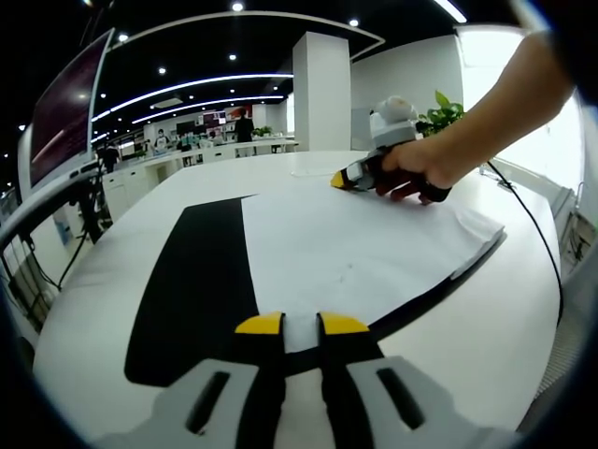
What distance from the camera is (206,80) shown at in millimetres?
3491

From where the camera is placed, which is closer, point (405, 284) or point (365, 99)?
point (405, 284)

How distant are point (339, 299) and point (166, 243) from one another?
21.8 centimetres

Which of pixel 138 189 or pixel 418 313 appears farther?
pixel 138 189

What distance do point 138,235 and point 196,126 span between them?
5497mm

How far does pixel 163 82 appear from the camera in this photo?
2931mm

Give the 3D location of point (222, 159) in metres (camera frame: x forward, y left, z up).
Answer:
(2.075, 0.910, 0.750)

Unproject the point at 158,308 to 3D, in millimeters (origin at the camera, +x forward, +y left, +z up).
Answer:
(120, 118, -69)

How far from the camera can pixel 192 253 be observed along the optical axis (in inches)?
7.60

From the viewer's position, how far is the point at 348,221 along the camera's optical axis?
238mm

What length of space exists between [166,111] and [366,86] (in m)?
5.970

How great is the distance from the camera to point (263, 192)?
0.376 meters

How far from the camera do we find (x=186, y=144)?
14.659ft

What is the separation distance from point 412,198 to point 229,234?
0.291 meters

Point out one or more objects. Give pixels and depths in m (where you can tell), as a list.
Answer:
- potted plant [438,113]: 0.609 m
- white column [320,94]: 2.395 m
- window [486,62]

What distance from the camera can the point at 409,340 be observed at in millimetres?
96

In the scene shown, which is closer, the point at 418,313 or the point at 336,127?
the point at 418,313

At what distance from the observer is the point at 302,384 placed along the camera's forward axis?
0.080 meters
